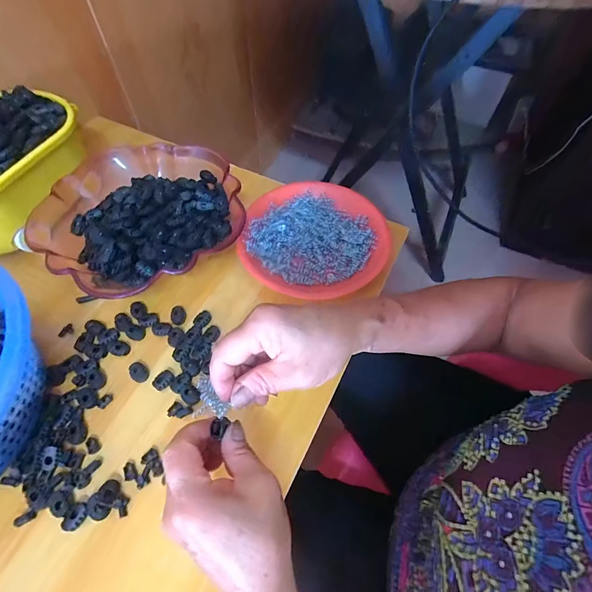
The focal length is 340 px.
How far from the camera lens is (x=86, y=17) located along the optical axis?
21.59 inches

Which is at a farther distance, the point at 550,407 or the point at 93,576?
the point at 93,576

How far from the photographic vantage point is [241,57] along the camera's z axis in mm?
1062

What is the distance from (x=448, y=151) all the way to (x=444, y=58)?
849 mm

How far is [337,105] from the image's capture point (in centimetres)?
117.8

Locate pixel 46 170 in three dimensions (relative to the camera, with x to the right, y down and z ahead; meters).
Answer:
(-0.317, -0.160, 0.432)

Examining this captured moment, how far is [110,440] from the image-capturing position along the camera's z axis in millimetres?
332

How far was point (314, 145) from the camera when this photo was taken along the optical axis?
1.385 m

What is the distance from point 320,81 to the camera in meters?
1.052

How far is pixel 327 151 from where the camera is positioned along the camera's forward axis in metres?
1.396

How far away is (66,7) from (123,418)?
2.041ft

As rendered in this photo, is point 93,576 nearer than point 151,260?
Yes

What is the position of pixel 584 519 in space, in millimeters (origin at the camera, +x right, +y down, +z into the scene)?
(144, 112, 170)

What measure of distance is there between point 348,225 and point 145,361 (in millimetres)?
303

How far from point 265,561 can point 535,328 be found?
0.944ft

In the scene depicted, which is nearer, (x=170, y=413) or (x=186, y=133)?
(x=170, y=413)

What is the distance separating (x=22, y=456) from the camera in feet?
1.040

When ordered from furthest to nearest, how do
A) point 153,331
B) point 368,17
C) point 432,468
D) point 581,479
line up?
point 368,17, point 153,331, point 432,468, point 581,479

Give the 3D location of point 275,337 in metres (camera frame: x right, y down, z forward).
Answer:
(-0.014, 0.028, 0.228)

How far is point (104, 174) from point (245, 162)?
3.743 feet

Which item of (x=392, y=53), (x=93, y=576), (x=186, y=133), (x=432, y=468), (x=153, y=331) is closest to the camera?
(x=93, y=576)

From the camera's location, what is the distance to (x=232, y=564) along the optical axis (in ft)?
0.649

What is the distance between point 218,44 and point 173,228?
0.944 meters
